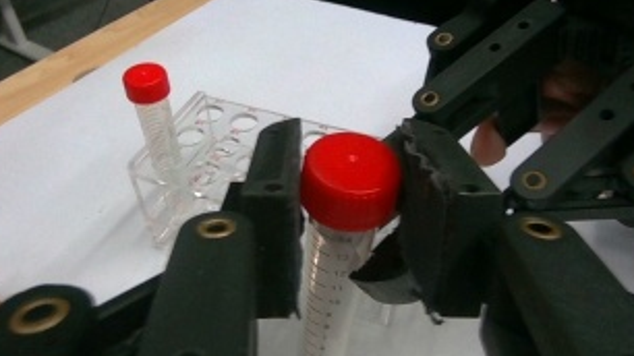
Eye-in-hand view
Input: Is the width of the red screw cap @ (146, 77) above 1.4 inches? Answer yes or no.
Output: no
